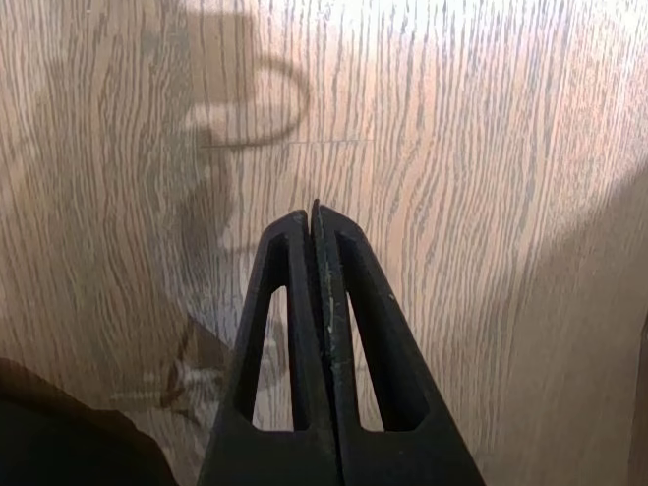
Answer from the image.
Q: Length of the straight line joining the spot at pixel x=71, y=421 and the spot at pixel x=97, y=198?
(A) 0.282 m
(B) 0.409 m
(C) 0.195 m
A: C
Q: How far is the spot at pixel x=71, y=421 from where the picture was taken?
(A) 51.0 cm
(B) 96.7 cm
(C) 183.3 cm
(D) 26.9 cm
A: A
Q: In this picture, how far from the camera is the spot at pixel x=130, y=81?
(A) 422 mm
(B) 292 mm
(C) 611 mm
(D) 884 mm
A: A
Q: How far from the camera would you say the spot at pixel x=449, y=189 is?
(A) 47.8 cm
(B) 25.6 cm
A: A
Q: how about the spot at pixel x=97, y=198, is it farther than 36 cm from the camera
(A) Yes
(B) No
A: A
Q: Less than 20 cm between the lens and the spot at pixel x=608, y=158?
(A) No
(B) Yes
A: A
